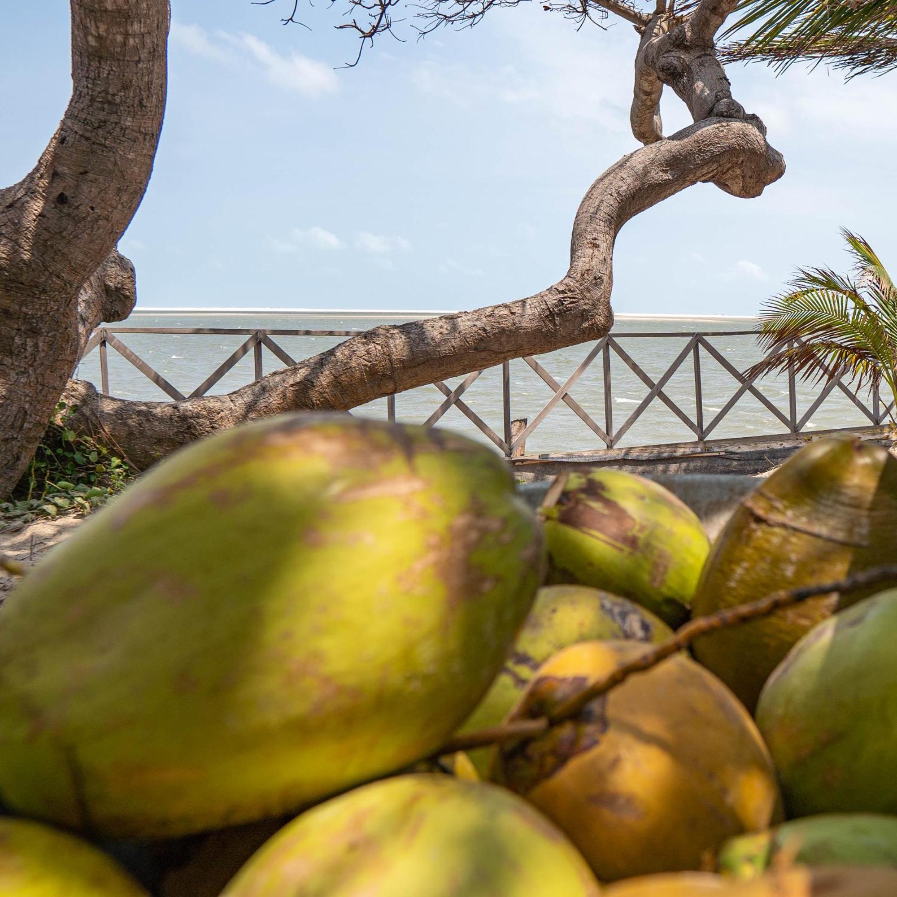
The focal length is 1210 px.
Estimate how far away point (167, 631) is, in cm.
84.1
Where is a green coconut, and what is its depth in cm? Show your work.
Location: (555, 634)
Opposite edges: (460, 729), (625, 598)
Apparent size = √((625 − 460)² + (729 − 598)²) = 211 px
Physical size ≈ 15.3 cm
Depth = focal length × physical size / apparent size = 1210 × 15.3 / 211 = 87.7 cm
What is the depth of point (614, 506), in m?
0.917
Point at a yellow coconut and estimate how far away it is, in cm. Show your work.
Location: (643, 762)
Opposite edges: (511, 714), (775, 811)
Apparent size = √((775 − 511)² + (811 − 714)²) = 281 px
Physical size ≈ 19.6 cm
Depth = focal length × physical size / apparent size = 1210 × 19.6 / 281 = 84.4 cm
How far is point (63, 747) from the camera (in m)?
0.841
